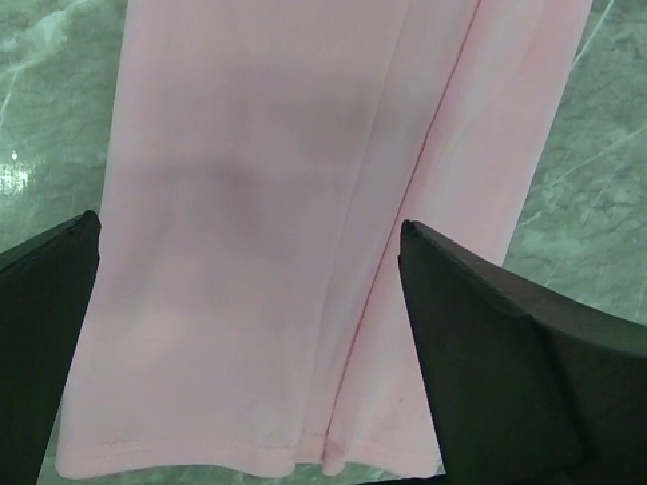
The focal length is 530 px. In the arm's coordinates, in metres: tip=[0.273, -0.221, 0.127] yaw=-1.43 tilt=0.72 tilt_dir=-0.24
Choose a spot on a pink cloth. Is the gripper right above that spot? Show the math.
Pink cloth: pixel (357, 16)
Where the gripper would land: (185, 154)
Offset right in the picture ≈ 0.087 m
Offset up in the picture ≈ 0.067 m
Picture right, in the arm's axes = (cos(yaw), sin(yaw)) = (cos(-1.43), sin(-1.43)) = (0.140, -0.990)
Picture up, in the arm's axes = (-sin(yaw), cos(yaw)) = (0.990, 0.140)
Move = offset right · picture right + offset up · picture up = 0.087 · (0.140, -0.990) + 0.067 · (0.990, 0.140) = (0.079, -0.077) m
Target = tip + move = (0.273, -0.221) + (0.079, -0.077) = (0.352, -0.298) m
Length of the move = √(0.079² + (-0.077)²) = 0.110 m
Lined up (within 0.02 m)? 0.110 ≥ 0.02, so no
